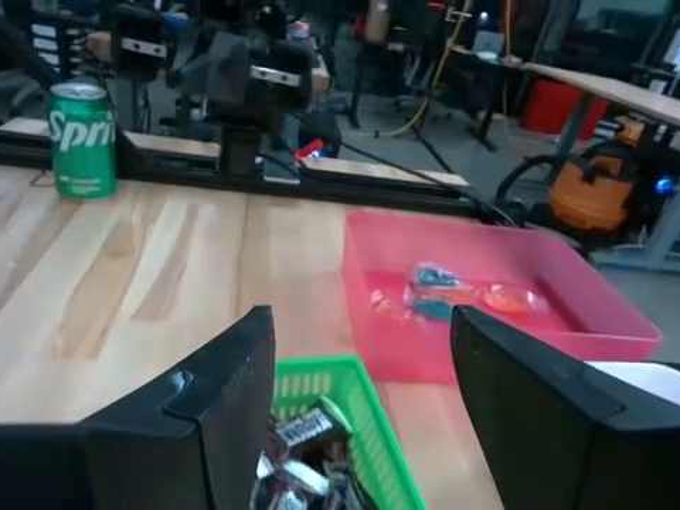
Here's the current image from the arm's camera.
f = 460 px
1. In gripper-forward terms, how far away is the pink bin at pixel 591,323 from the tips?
Roughly 31.2 cm.
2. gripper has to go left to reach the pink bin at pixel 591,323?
no
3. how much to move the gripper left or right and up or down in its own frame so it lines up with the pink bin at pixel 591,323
Right by 25.0 cm, down by 17.3 cm.
